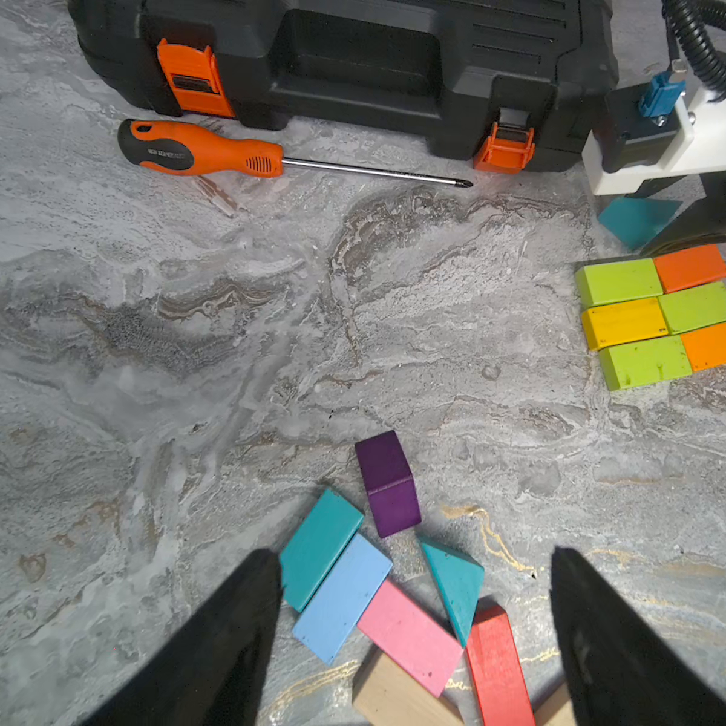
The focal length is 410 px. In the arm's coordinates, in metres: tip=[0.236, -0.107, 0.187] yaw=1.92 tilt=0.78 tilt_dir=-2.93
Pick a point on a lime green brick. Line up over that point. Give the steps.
Lime green brick: pixel (650, 361)
Spot straight below the gripper: (382, 514)
Offset right in the picture: about 0.194 m
Offset up in the picture: about 0.095 m
Picture right, in the arm's axes = (cos(yaw), sin(yaw)) = (cos(1.92), sin(1.92)) = (-0.342, 0.940)
Picture up, in the arm's axes = (-sin(yaw), cos(yaw)) = (-0.940, -0.342)
Move = offset right * picture right + offset up * picture up = 0.194 * (-0.342, 0.940) + 0.095 * (-0.940, -0.342) = (-0.156, 0.150) m
Target = tip + move = (0.236, -0.107) + (-0.156, 0.150) = (0.080, 0.043) m
Length of the move = sqrt((-0.156)^2 + 0.150^2) = 0.216 m
Lined up before the move (within 0.02 m)? 0.216 >= 0.02, so no
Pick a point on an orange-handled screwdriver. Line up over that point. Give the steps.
Orange-handled screwdriver: pixel (173, 147)
Spot straight below the gripper: (382, 514)
Offset right in the picture: about -0.151 m
Offset up in the picture: about 0.227 m
Picture right, in the arm's axes = (cos(yaw), sin(yaw)) = (cos(1.92), sin(1.92)) = (-0.342, 0.940)
Picture up, in the arm's axes = (-sin(yaw), cos(yaw)) = (-0.940, -0.342)
Move = offset right * picture right + offset up * picture up = -0.151 * (-0.342, 0.940) + 0.227 * (-0.940, -0.342) = (-0.162, -0.220) m
Target = tip + move = (0.236, -0.107) + (-0.162, -0.220) = (0.074, -0.327) m
Length of the move = sqrt((-0.162)^2 + (-0.220)^2) = 0.273 m
Lined up before the move (within 0.02 m)? 0.273 >= 0.02, so no
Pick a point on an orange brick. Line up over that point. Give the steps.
Orange brick: pixel (718, 343)
Spot straight below the gripper: (382, 514)
Offset right in the picture: about 0.253 m
Offset up in the picture: about 0.109 m
Picture right, in the arm's axes = (cos(yaw), sin(yaw)) = (cos(1.92), sin(1.92)) = (-0.342, 0.940)
Picture up, in the arm's axes = (-sin(yaw), cos(yaw)) = (-0.940, -0.342)
Move = offset right * picture right + offset up * picture up = 0.253 * (-0.342, 0.940) + 0.109 * (-0.940, -0.342) = (-0.189, 0.201) m
Target = tip + move = (0.236, -0.107) + (-0.189, 0.201) = (0.047, 0.094) m
Length of the move = sqrt((-0.189)^2 + 0.201^2) = 0.276 m
Lined up before the move (within 0.02 m)? 0.276 >= 0.02, so no
